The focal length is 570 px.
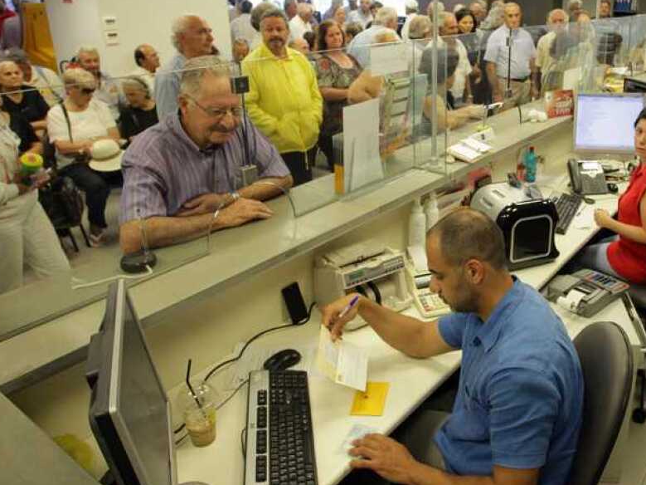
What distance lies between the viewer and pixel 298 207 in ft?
6.79

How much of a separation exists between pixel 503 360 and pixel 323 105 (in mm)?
1551

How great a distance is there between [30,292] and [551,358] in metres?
1.33

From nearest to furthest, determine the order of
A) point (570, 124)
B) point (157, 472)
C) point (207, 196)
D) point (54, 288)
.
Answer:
1. point (157, 472)
2. point (54, 288)
3. point (207, 196)
4. point (570, 124)

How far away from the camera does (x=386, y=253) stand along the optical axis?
6.56ft

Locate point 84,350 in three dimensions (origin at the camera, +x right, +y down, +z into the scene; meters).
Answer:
(-0.55, 0.25, 1.37)

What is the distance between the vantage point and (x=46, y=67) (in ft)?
19.8

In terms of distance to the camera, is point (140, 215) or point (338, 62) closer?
point (140, 215)

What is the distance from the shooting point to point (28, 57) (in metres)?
5.91

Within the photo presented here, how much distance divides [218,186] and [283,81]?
87 cm

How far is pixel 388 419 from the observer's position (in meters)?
1.51

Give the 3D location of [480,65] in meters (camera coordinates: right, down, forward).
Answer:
(0.92, -1.04, 3.29)

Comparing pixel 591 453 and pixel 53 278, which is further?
pixel 53 278

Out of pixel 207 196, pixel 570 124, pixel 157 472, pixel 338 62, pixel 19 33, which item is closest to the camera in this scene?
pixel 157 472

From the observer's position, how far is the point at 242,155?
2038 millimetres

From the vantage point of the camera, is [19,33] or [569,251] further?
[19,33]

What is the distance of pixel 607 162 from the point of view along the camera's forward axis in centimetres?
334

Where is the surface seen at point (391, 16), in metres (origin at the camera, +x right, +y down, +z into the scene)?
(0.67, -2.18, 5.48)

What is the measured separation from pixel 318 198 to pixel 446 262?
0.86 meters

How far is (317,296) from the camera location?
2.01m

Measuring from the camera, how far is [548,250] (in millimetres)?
2254

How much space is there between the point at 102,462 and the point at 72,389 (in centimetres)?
19

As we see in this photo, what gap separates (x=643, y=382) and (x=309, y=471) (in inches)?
72.6
